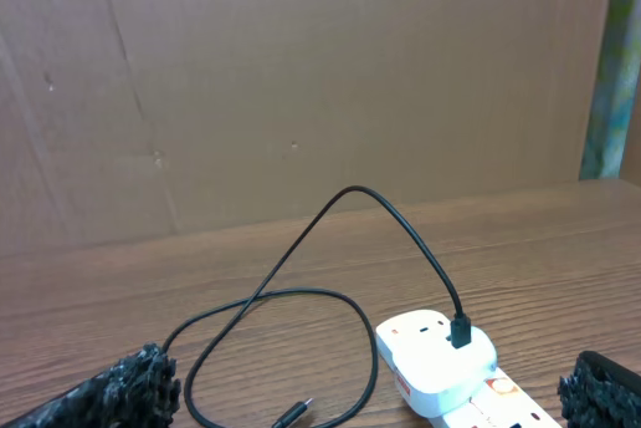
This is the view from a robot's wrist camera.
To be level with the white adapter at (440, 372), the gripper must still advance thirteen centimetres.
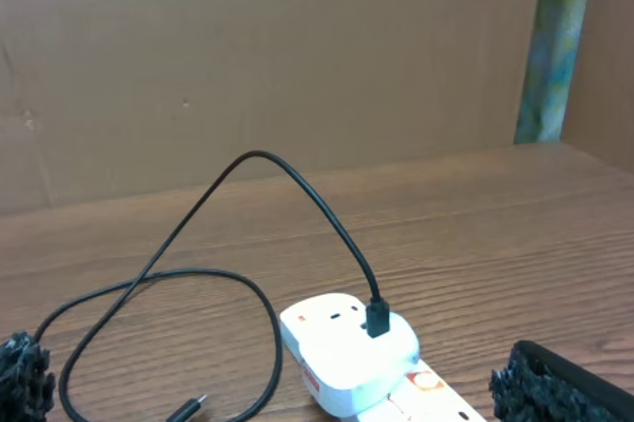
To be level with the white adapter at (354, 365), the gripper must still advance thirteen centimetres.
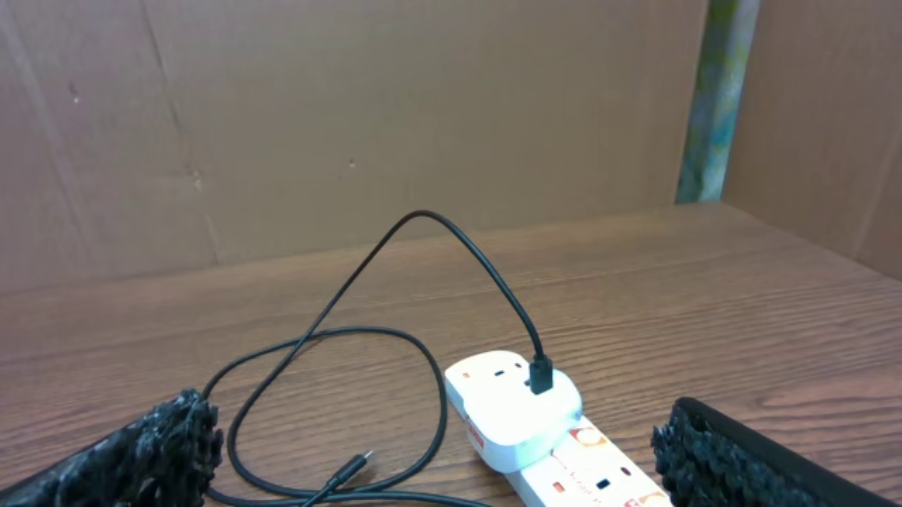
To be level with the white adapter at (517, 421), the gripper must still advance thirteen centimetres.
